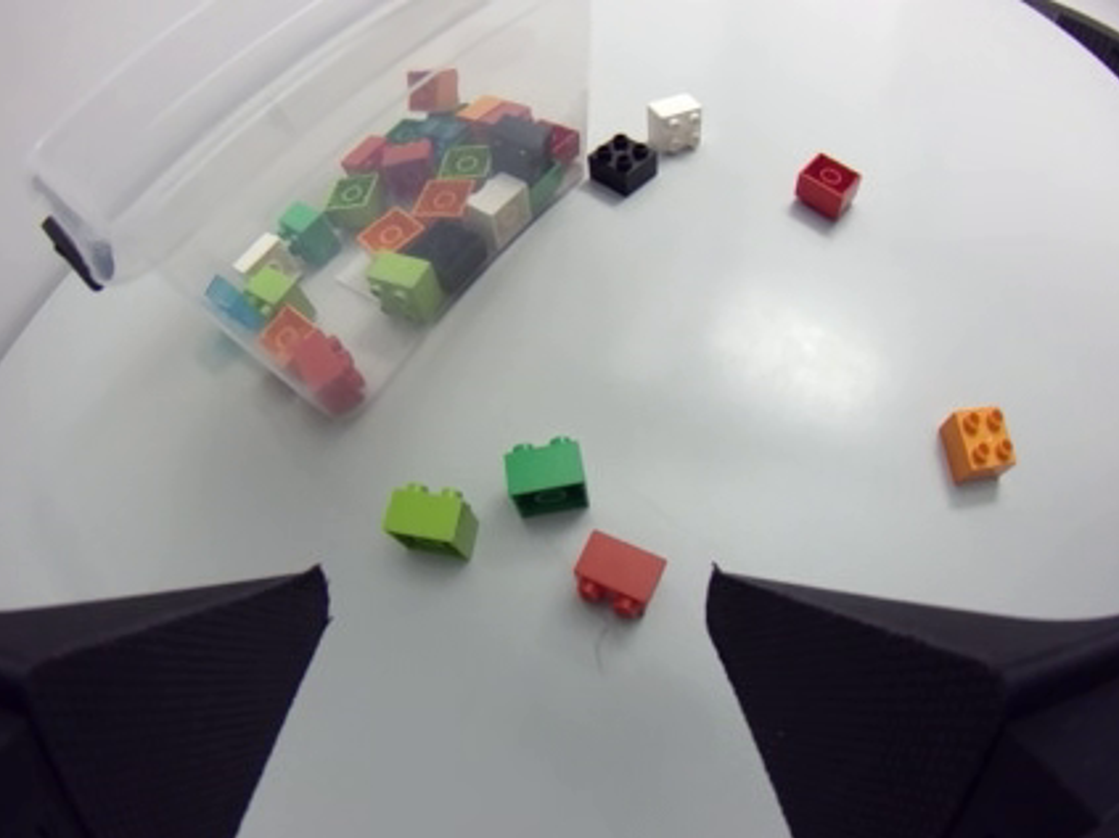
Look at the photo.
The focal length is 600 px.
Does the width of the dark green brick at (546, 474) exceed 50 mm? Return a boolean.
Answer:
False
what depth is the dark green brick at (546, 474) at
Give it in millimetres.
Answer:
~244 mm.
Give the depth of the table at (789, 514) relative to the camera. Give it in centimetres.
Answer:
~24.9 cm.
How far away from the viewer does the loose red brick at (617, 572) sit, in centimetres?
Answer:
~22.2 cm.
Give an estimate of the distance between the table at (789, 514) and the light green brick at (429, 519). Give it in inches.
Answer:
~6.3 in.
